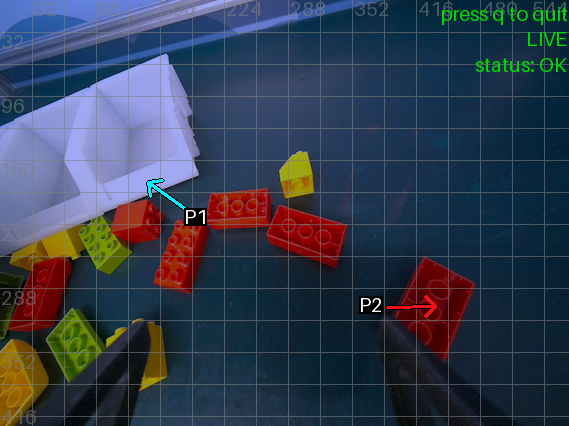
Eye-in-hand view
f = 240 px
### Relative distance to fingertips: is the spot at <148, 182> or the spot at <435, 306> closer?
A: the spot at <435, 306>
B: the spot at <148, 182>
A

